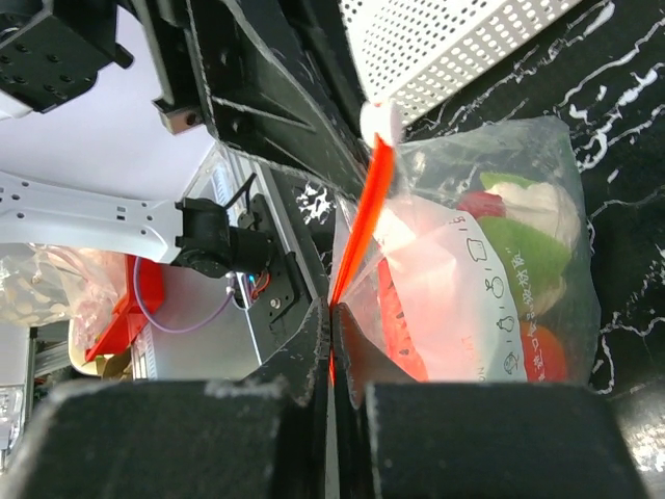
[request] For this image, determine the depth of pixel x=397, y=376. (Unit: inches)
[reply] 3
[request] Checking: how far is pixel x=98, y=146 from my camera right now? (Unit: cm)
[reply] 71
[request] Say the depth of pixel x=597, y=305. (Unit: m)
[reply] 0.30
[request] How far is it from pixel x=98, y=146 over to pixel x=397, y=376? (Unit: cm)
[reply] 79
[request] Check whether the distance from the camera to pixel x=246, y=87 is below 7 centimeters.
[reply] no
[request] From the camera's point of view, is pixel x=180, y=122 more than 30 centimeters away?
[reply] no
